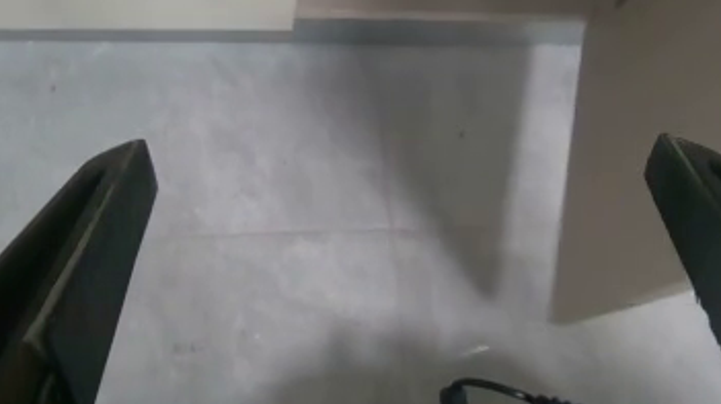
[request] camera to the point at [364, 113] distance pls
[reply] About 91.0 centimetres
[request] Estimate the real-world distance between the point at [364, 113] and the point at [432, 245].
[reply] About 20.0 centimetres
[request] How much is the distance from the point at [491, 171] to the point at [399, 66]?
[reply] About 19.5 centimetres
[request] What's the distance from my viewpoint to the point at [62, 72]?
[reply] About 84.6 centimetres
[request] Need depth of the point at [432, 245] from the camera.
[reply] About 87.6 centimetres
